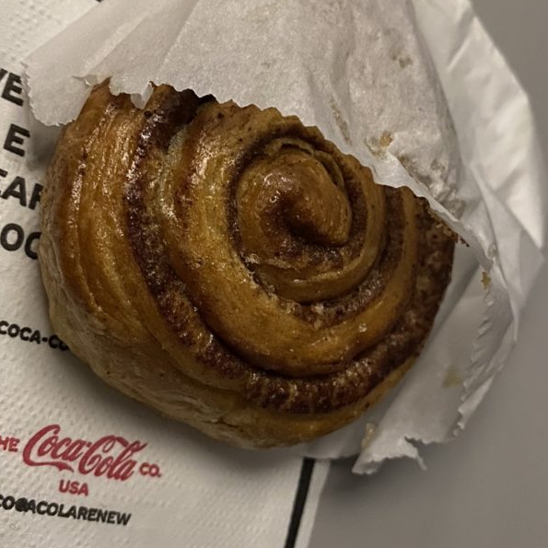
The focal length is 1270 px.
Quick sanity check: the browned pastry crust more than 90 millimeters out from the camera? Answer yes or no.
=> yes
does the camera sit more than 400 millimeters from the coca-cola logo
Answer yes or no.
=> no
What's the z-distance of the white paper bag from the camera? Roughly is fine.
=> about 216 millimeters
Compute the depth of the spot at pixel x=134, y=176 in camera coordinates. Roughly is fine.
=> about 207 millimeters
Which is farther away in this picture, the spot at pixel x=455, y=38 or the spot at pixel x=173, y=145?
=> the spot at pixel x=455, y=38
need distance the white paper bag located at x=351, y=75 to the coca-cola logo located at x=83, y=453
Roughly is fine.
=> about 82 millimeters
